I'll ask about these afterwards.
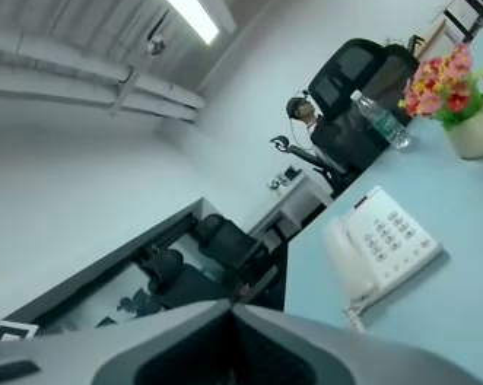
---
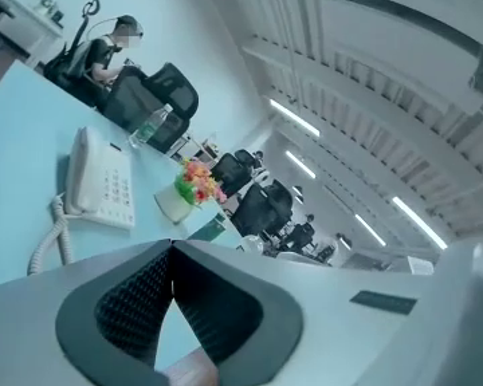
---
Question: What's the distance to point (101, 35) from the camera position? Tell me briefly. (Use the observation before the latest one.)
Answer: It's about 1.63 m away.

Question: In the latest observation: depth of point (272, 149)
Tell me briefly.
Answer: Point (272, 149) sits about 5.99 m away.

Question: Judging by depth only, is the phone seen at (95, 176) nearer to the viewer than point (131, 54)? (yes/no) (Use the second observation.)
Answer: Yes

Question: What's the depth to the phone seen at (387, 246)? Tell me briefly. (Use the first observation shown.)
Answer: The depth is 0.32 m.

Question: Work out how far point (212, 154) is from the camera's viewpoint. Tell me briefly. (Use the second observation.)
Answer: I'd estimate 3.96 m.

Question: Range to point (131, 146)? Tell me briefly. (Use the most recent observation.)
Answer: It's roughly 0.71 m from the lens.

